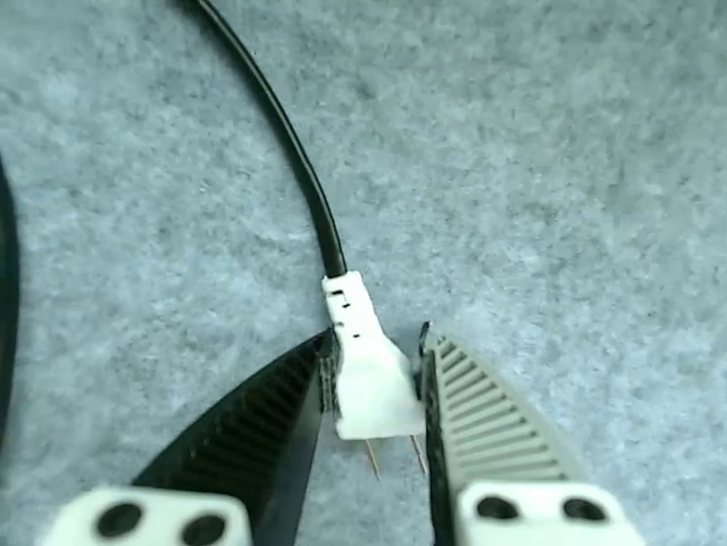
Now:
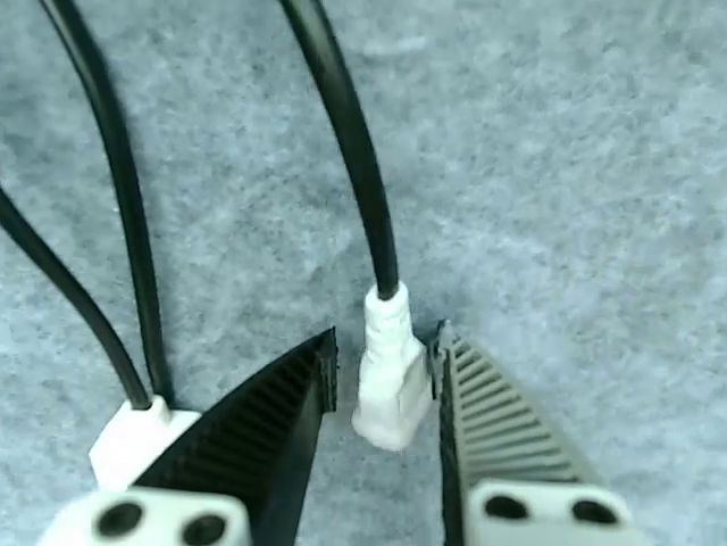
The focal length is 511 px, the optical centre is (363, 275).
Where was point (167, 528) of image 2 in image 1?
on the gripper
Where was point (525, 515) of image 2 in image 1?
on the gripper
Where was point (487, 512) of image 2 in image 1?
on the gripper
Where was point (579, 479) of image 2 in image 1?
on the gripper
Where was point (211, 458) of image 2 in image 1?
on the gripper
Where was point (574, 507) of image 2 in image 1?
on the gripper
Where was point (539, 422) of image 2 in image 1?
on the gripper
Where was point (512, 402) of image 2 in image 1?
on the gripper
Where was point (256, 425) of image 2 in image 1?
on the gripper
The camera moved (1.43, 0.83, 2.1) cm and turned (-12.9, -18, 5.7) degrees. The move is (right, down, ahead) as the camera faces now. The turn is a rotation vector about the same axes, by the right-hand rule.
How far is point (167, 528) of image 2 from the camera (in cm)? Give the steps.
Same point in image 1: it moves with the camera, so can't triangulate
Estimated depth ~ 6.9 cm
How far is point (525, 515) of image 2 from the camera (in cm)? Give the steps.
Same point in image 1: it moves with the camera, so can't triangulate
Estimated depth ~ 7.4 cm
